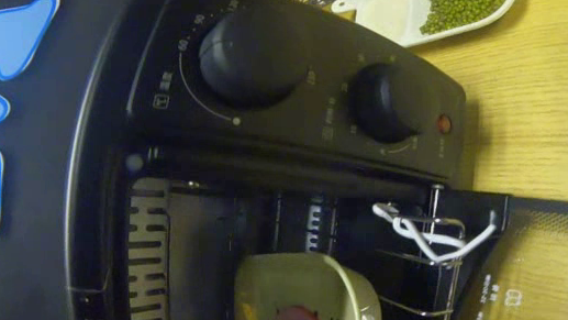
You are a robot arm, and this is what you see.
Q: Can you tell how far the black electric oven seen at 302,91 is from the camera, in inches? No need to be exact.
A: Approximately 5 in.
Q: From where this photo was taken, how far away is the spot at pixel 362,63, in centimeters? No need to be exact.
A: Around 14 cm.
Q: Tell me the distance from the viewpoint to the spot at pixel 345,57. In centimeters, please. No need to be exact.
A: Maybe 14 cm.
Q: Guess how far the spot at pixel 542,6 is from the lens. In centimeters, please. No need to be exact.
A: 16 cm or so.
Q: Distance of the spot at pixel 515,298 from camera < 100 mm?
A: no
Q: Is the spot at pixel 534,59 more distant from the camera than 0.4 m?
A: no
